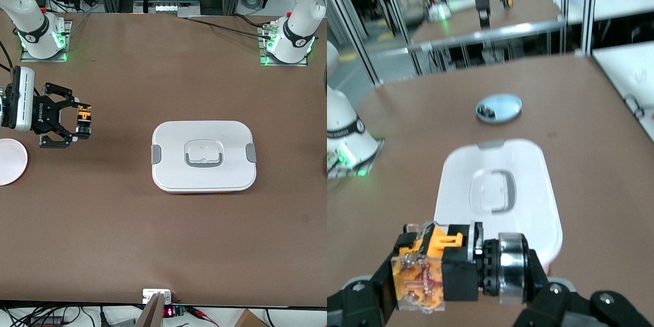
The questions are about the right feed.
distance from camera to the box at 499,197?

53.3 centimeters.

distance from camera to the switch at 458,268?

11.7 centimeters.

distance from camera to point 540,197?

51.8 centimeters.

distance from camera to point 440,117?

110.6 centimeters.

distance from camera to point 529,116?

101.7 centimeters.

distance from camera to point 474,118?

106.2 centimeters.

